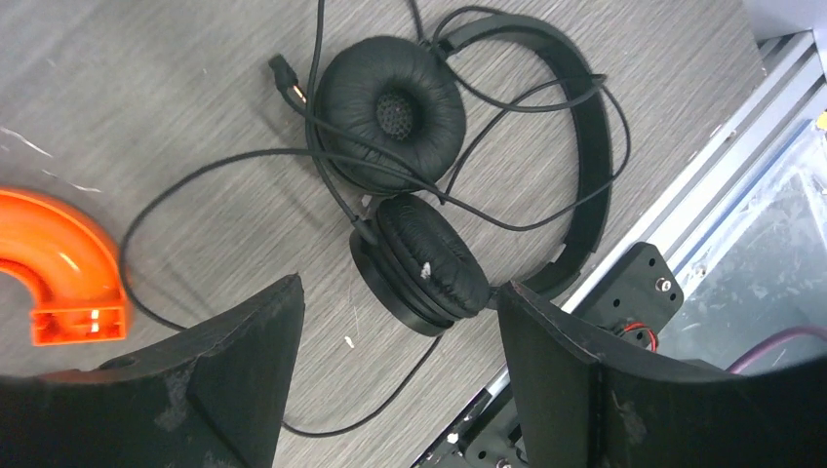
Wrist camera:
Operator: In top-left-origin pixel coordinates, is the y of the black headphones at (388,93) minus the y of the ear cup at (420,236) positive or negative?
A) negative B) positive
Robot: A) negative
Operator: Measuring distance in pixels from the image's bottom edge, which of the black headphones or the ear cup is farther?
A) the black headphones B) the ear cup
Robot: A) the black headphones
